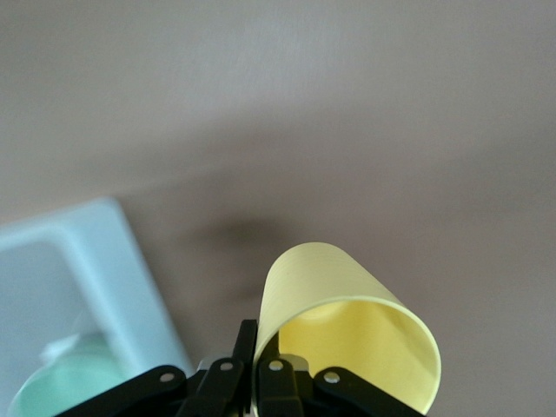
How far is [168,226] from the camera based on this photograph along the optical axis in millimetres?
322

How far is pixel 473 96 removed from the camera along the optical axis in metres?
0.31

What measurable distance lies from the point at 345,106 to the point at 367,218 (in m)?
0.11

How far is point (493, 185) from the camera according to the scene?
13.54 inches

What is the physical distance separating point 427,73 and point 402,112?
3.9 cm

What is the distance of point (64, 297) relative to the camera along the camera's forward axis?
334 millimetres

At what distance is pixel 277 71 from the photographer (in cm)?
28.6

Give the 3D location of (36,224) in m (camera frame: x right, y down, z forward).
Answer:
(-0.226, 0.011, 0.308)

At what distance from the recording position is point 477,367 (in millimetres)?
429

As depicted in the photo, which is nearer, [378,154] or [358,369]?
[358,369]

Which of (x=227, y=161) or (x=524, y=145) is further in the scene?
(x=524, y=145)

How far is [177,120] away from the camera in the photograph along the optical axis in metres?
0.29

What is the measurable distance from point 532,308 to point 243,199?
37.5 cm

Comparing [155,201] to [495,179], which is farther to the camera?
[495,179]

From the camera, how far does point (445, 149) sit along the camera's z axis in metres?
0.33

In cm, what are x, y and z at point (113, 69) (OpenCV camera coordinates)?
(-13.7, -11.7, 27.3)

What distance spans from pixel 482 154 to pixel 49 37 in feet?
1.30
